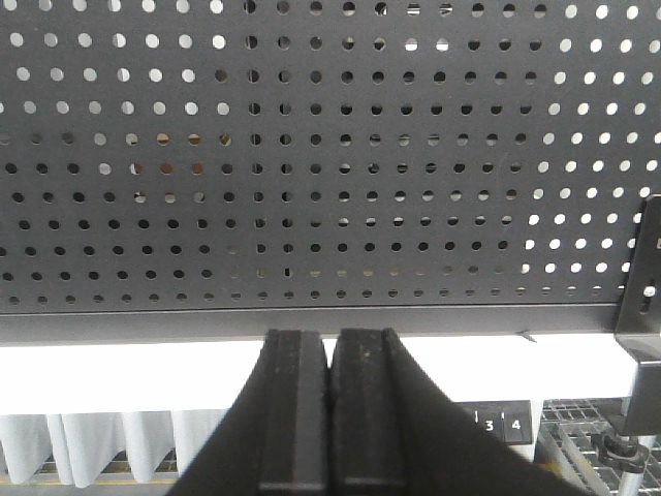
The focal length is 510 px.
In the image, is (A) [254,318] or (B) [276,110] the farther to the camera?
(A) [254,318]

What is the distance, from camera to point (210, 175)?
0.273 metres

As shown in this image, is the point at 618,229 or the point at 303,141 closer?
the point at 303,141

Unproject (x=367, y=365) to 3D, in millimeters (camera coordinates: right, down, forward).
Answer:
(7, 25, 96)

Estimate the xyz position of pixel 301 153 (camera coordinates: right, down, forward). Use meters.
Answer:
(-0.015, -0.042, 0.272)

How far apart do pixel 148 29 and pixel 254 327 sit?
17.3 centimetres

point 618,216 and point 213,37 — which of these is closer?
point 213,37

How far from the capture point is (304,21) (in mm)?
248

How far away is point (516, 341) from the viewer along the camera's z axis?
0.315m

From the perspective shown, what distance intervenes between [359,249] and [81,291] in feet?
0.533

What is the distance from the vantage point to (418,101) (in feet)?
0.871

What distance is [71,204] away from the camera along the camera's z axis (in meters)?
0.275

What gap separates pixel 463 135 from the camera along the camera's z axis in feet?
0.909

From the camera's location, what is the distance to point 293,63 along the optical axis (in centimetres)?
25.5

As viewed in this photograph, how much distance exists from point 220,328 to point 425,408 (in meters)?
0.247

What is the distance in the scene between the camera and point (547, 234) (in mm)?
299

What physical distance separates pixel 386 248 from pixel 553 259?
10.1 cm
